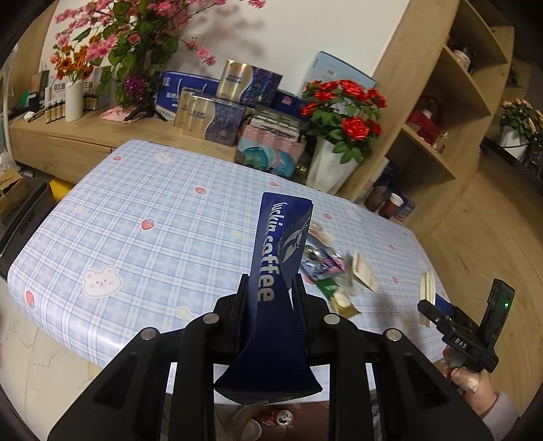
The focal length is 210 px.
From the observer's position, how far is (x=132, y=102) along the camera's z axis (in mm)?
651

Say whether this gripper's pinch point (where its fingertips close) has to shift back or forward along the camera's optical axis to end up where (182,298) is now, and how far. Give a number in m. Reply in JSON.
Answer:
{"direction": "forward", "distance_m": 0.140}

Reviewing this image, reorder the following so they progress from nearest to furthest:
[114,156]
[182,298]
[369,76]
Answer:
[182,298], [114,156], [369,76]

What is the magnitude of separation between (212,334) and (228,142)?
0.78 m

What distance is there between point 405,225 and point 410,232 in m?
0.09

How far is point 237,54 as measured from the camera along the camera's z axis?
26.15 inches

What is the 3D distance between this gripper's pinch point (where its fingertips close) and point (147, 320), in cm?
21.1

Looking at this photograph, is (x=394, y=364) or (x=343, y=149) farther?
(x=343, y=149)

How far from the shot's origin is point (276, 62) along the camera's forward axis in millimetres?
693

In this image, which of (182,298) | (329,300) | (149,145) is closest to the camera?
(182,298)

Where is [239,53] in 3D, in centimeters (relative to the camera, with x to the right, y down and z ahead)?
(-13.0, -73.8, 66.3)

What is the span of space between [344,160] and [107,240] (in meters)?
0.61

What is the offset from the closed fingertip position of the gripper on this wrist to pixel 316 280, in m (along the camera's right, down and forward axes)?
(0.088, 0.069, 0.247)

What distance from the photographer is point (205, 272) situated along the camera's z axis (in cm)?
31.8

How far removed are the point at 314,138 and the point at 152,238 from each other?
73.0cm

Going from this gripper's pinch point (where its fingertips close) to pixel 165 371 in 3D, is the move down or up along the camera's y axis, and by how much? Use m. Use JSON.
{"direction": "down", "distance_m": 0.019}

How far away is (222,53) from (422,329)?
47.80 inches

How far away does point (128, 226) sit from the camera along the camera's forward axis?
31.2 cm

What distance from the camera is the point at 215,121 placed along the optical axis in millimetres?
686

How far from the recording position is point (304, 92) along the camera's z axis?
2.209 ft

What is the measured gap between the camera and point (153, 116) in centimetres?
74.6

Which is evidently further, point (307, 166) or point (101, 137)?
point (307, 166)

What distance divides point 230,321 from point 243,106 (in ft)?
2.51

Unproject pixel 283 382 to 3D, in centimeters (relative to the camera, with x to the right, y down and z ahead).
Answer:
(0.5, 5.3, 5.5)

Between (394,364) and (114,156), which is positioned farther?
(114,156)

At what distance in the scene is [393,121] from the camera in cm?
54.0

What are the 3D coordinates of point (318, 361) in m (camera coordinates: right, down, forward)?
(0.017, 0.048, 0.062)
